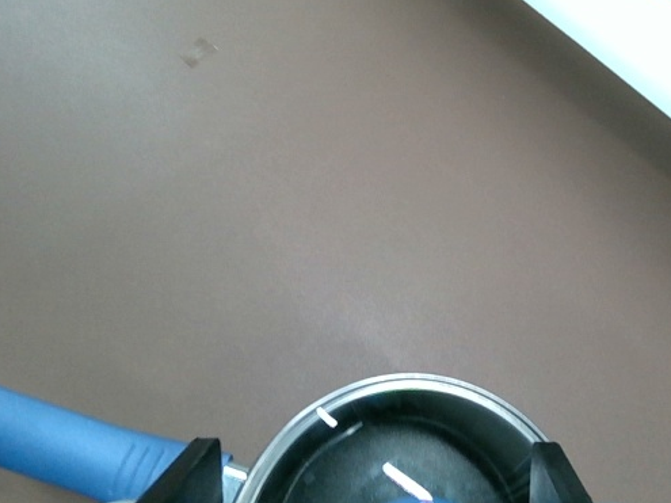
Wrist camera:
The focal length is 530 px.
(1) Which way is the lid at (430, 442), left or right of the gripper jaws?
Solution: Right.
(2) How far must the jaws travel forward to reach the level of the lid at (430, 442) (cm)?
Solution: 9.9 centimeters.
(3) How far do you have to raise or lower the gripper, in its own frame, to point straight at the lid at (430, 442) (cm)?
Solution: 4.3 centimeters down.
